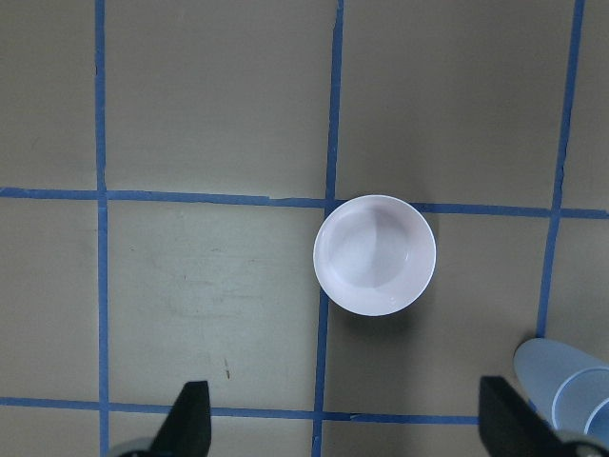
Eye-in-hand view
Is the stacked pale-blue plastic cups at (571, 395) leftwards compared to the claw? No
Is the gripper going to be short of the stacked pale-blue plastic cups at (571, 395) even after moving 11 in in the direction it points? No
